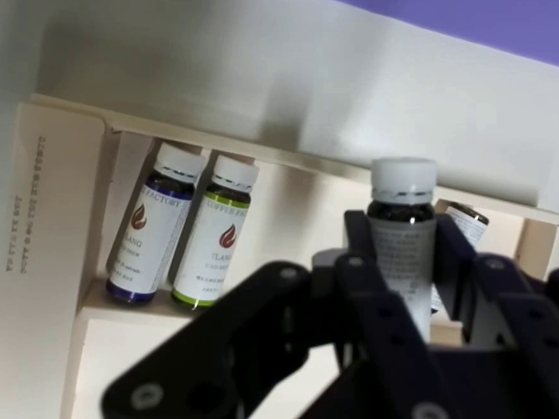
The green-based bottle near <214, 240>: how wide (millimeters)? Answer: The green-based bottle near <214, 240> is approximately 22 millimeters in width.
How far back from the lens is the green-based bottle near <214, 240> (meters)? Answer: The range from the camera to the green-based bottle near <214, 240> is 0.226 meters.
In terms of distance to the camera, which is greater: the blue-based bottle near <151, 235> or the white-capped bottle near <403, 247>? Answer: Looking at the blue-based bottle near <151, 235> and the white-capped bottle near <403, 247>, the one further back is the blue-based bottle.
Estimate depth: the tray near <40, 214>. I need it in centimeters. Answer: Relative to the camera, the tray near <40, 214> sits at a depth of 20.3 centimeters.
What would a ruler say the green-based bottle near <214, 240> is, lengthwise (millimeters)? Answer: Measured along its longest side, the green-based bottle near <214, 240> is about 75 millimeters.
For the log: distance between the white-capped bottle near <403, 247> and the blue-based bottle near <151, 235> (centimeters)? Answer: The blue-based bottle near <151, 235> lies at a distance from the white-capped bottle near <403, 247> of about 12.5 centimeters.
